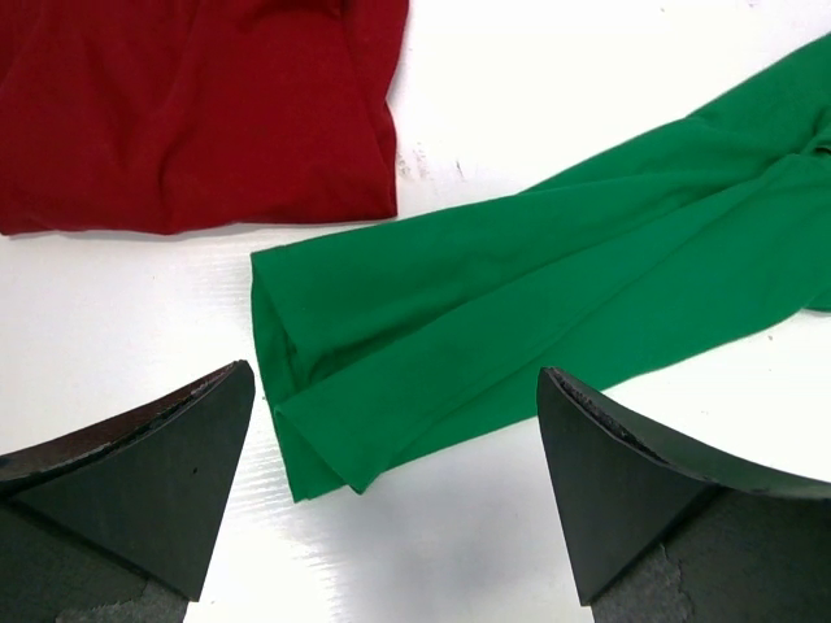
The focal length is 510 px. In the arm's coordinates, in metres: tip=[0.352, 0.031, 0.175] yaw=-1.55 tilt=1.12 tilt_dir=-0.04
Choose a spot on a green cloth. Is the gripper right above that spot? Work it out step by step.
Green cloth: at (405, 334)
Where the gripper would land: (375, 407)
Offset right in the image ≈ 0.017 m
Offset up in the image ≈ 0.045 m
Image right, in the arm's axes = (cos(yaw), sin(yaw)) = (cos(-1.55), sin(-1.55)) = (0.021, -1.000)
Image up, in the arm's axes = (-sin(yaw), cos(yaw)) = (1.000, 0.021)
Move = offset right × image right + offset up × image up = 0.017 × (0.021, -1.000) + 0.045 × (1.000, 0.021) = (0.045, -0.016) m
New position = tip + move = (0.352, 0.031) + (0.045, -0.016) = (0.397, 0.015) m
Length of the move = √(0.045² + (-0.016)²) = 0.048 m
Lined up (within 0.02 m)? 0.048 ≥ 0.02, so no
